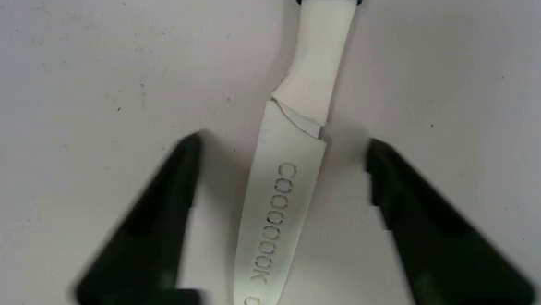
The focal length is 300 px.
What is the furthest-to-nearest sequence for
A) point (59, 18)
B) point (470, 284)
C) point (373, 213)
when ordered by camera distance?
1. point (373, 213)
2. point (59, 18)
3. point (470, 284)

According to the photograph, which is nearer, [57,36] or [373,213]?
[57,36]

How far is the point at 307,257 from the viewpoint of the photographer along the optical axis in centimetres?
13.4

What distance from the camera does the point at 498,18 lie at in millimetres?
116

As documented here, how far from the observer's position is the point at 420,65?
11.8cm

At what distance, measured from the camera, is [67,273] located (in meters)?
0.131

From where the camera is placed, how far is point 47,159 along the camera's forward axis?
118mm

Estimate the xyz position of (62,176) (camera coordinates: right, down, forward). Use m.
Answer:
(-0.085, 0.010, 0.120)

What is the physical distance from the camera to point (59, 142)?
117mm

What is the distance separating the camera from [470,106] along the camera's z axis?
0.123 m

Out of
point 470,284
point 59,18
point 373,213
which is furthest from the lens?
point 373,213

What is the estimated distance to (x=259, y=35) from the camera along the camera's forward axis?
0.112 metres

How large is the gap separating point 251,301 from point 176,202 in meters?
0.070

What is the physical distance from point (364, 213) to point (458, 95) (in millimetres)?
61

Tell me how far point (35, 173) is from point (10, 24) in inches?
2.22

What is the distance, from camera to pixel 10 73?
110mm

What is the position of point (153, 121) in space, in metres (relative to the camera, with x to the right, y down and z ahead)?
(-0.046, -0.012, 0.117)

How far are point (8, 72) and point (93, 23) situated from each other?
0.124ft

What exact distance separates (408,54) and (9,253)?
0.186m

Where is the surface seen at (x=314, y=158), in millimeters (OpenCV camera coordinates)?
(16, 2, 115)

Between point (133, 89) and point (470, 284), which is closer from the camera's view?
point (470, 284)

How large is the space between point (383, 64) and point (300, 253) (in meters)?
0.086

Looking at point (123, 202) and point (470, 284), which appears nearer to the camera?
point (470, 284)
